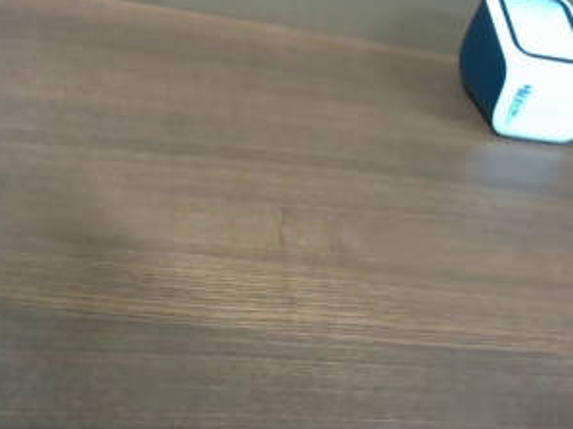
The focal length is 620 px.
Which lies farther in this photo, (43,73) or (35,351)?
(43,73)

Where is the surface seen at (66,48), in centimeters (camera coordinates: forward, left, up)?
(48.2, 17.4, 13.0)

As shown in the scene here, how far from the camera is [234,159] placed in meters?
0.419

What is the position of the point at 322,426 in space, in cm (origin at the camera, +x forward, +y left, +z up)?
(27.7, -1.6, -9.5)

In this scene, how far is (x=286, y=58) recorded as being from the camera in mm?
556

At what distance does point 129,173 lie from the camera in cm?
38.3

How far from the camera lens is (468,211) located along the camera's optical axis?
1.430ft

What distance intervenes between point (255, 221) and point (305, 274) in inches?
1.92

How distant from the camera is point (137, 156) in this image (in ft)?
1.308

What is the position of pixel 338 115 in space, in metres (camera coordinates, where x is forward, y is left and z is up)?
(0.497, -0.040, 0.078)

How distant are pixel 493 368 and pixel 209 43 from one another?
0.363 metres

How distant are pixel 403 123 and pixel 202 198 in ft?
0.673

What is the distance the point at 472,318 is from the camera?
0.353 m

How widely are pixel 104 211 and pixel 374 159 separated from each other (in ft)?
0.667

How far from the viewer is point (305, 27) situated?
61.4 centimetres

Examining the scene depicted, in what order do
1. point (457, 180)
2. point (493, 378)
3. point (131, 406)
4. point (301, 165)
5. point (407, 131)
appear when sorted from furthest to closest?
1. point (407, 131)
2. point (457, 180)
3. point (301, 165)
4. point (493, 378)
5. point (131, 406)

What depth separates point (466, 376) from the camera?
1.047ft

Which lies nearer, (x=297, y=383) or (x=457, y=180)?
(x=297, y=383)

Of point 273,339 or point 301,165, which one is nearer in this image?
point 273,339

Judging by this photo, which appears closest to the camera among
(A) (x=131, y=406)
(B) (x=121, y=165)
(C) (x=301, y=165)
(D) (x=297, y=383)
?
(A) (x=131, y=406)

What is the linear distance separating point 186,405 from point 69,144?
7.94 inches

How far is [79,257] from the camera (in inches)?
12.59

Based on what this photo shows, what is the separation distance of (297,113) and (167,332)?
240mm
